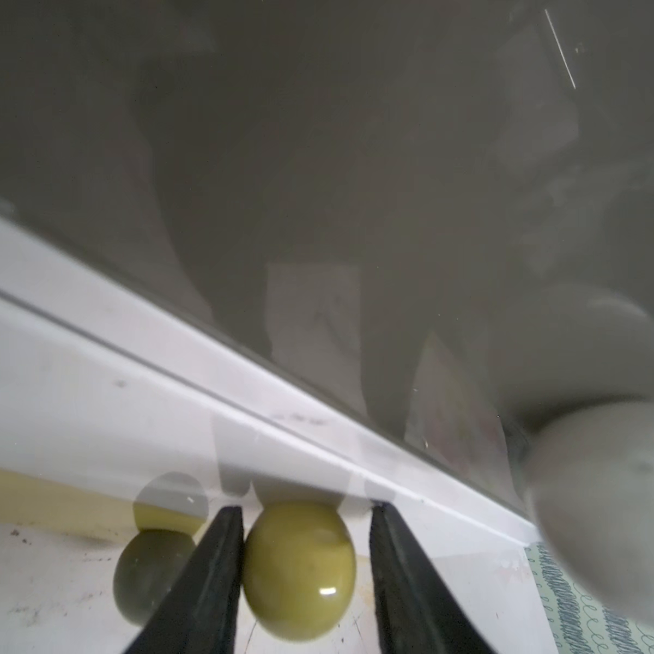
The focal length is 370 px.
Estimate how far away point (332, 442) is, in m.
0.063
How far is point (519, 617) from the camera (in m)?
0.415
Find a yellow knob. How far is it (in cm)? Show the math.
Pixel: (298, 572)
Opposite edges: (243, 567), (355, 575)
Size in the image = sqrt((355 - 243)**2 + (575 - 567)**2) = 112 px
True size ~ 2.6 cm
Distance = focal length * true size / size in the image = 370 * 2.6 / 112 = 8.6 cm
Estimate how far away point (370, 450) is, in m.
0.066
